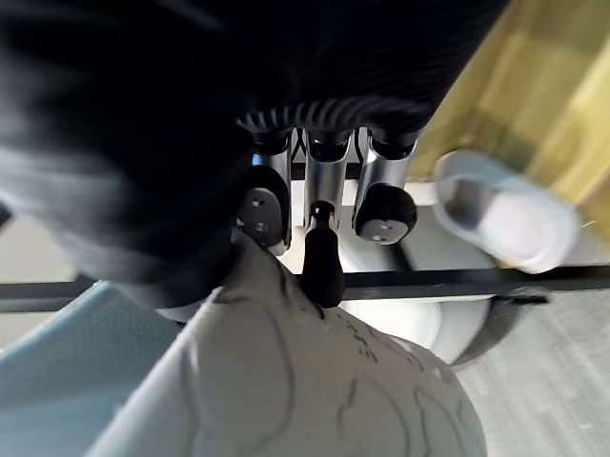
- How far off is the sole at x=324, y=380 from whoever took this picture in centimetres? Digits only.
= 7.0
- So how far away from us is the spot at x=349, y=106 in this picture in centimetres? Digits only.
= 6.9
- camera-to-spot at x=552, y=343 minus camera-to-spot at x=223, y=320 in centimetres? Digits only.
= 64.8
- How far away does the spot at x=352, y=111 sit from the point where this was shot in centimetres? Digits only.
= 7.1
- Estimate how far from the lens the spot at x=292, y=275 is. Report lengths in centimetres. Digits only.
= 8.7
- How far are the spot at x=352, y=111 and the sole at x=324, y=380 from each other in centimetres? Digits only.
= 6.7
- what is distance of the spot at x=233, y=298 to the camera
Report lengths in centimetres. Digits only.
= 6.8
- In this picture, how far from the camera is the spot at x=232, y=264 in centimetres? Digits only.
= 7.4
